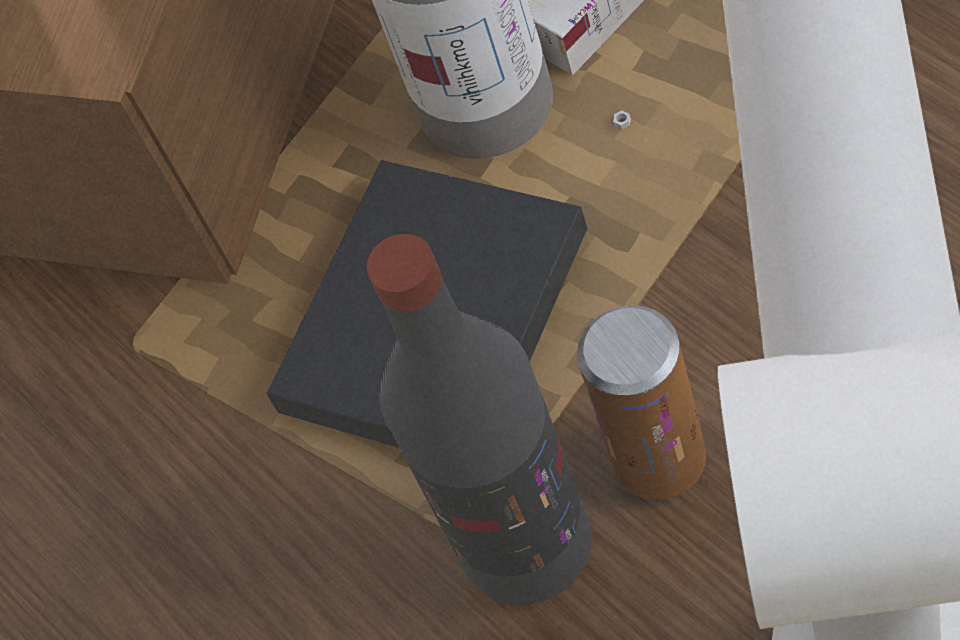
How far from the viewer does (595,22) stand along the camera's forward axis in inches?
51.59

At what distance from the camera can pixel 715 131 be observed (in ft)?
4.20

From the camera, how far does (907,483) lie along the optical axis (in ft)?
1.97

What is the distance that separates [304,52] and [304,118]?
44mm

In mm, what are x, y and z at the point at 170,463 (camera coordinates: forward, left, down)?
(1242, 185, 86)

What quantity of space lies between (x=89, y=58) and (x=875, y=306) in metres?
0.63

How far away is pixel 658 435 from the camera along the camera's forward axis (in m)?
1.09

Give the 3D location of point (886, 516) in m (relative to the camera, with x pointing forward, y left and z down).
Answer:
(0.602, -0.118, 0.057)

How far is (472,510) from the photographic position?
1.04 meters

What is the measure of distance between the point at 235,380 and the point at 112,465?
0.294 feet

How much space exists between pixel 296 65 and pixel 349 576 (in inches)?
14.05

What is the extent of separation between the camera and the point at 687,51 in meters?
1.31

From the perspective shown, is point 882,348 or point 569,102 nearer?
point 882,348

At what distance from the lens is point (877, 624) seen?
959 mm

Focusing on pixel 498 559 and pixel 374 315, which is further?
pixel 374 315

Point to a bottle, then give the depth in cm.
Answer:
(477,434), 98.4 cm

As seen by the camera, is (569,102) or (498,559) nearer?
(498,559)

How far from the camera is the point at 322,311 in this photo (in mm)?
1240
